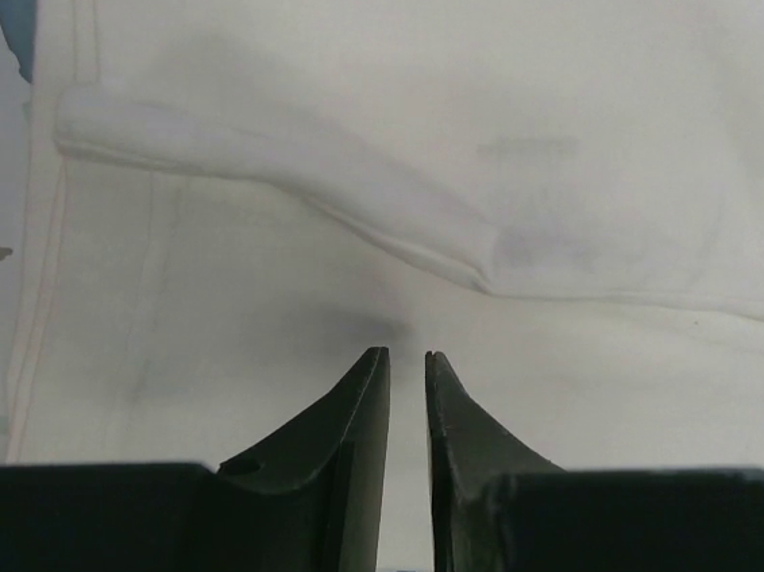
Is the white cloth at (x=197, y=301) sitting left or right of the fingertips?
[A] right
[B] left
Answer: B
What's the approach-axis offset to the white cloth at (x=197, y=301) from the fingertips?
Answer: 0.013 m
